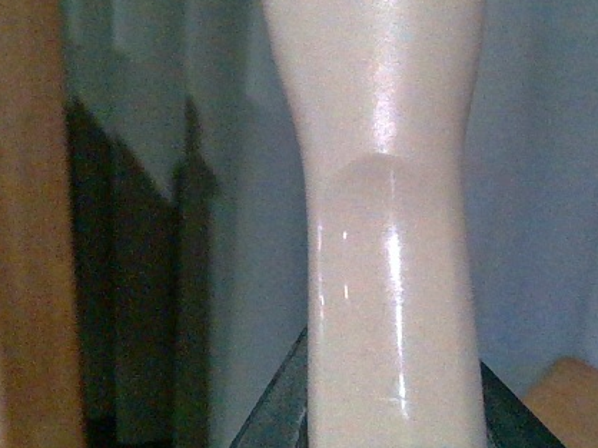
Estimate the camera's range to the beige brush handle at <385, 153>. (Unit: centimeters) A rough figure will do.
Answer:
8 cm.
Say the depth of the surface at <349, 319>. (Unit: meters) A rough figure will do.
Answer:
0.07 m.
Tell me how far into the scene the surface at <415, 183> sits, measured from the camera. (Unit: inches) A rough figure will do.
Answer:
3 in.
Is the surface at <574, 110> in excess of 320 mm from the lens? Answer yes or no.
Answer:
Yes.
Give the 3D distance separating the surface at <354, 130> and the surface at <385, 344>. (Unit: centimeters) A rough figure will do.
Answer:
3 cm.
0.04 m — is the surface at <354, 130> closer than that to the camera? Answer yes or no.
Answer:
No.
